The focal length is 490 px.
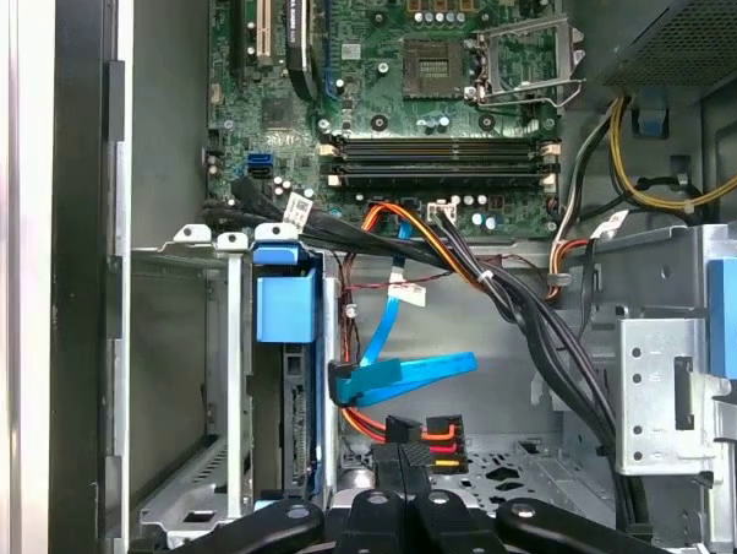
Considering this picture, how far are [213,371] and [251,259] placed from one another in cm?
17.5

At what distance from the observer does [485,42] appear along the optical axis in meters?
0.334

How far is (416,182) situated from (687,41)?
16.3 centimetres

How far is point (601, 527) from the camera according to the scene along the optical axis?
102mm

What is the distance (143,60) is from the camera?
0.233 meters

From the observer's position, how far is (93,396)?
178 millimetres

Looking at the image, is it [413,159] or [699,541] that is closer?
[699,541]

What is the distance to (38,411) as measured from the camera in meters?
0.355

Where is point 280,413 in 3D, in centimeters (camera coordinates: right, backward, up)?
(-3.6, -19.9, -5.6)

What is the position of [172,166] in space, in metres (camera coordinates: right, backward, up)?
(-0.111, -0.273, 0.062)

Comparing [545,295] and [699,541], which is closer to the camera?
[699,541]

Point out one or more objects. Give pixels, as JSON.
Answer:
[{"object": "blue data cable", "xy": [402, 375]}]

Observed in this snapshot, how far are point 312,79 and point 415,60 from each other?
8.3 cm

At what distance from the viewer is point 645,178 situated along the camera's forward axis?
0.345 m

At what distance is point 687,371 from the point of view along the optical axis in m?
0.188

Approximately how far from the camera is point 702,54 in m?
0.267

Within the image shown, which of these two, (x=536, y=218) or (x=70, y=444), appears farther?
(x=536, y=218)

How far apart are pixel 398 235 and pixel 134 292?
15.0 centimetres
